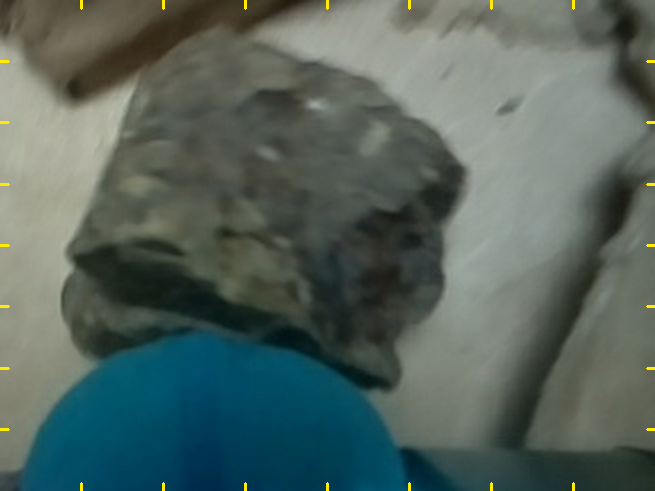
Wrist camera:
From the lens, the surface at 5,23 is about seventy-three millimetres away.
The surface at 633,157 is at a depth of eighty-two millimetres.
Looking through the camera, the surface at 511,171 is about eighty millimetres away.
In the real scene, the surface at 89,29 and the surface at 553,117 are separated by fifty-four millimetres, point to point.
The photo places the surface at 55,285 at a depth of seventy-two millimetres.
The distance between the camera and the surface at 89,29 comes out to seventy-two millimetres.
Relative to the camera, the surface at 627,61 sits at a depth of eighty-three millimetres.
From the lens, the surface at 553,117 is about eighty-one millimetres away.
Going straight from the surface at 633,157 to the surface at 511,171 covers fourteen millimetres.
